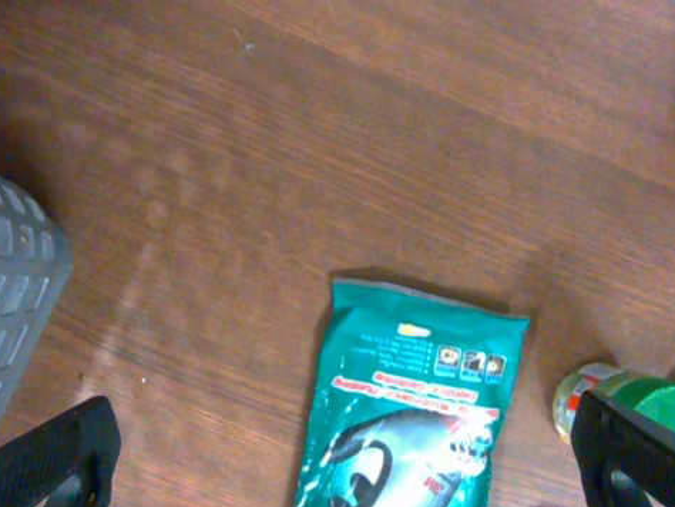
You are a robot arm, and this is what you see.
[request] Sweeping your eyes left to right across the picture, which one do you see second, the green packet at (422, 351) or the green-lidded jar?
[reply] the green-lidded jar
[request] Which way should the green-lidded jar slide to reach the nearer side edge of the photo, left or right?
[reply] right
